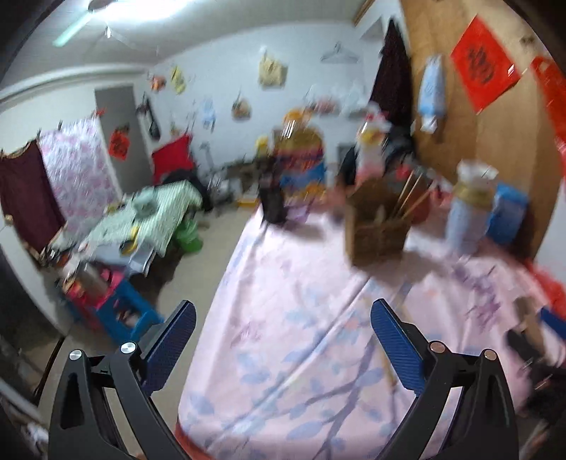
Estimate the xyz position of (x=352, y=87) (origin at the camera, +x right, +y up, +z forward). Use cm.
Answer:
(79.6, 177.0, 197.7)

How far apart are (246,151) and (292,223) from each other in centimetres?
230.0

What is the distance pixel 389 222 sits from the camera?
0.427 metres

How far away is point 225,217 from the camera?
8.019ft

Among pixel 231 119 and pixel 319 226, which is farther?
pixel 231 119

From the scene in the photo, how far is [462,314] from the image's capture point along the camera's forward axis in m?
0.323

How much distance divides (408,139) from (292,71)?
5.717ft

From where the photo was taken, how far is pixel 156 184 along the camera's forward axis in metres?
2.484

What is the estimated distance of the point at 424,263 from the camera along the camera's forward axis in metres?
0.465

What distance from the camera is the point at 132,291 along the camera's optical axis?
1101 mm

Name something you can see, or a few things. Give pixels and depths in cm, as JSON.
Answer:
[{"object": "holder", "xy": [379, 226], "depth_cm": 43.1}]

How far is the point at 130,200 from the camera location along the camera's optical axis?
1911 mm

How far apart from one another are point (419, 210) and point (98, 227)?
8.184 ft

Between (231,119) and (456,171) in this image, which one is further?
(231,119)

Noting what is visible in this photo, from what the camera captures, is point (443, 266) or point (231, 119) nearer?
point (443, 266)

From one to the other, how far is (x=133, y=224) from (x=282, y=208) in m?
1.459

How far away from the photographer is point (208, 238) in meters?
2.123

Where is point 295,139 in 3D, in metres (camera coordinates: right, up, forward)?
(0.034, 0.315, 0.629)
